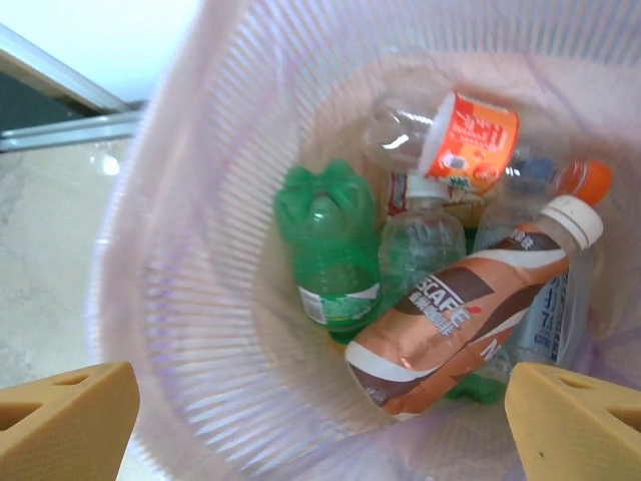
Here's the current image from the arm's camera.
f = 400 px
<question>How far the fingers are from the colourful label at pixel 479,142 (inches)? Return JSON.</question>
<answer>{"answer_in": 7.6}</answer>
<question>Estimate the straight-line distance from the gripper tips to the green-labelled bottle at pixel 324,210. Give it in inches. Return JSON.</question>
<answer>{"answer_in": 5.3}</answer>
